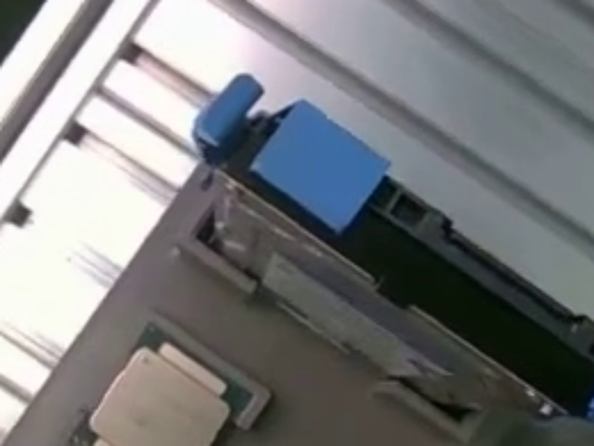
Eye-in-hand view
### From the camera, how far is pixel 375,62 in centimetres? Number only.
38.3

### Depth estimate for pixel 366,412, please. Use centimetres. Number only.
35.0

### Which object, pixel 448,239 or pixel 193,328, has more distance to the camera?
pixel 193,328

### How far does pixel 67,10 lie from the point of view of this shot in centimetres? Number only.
37.6

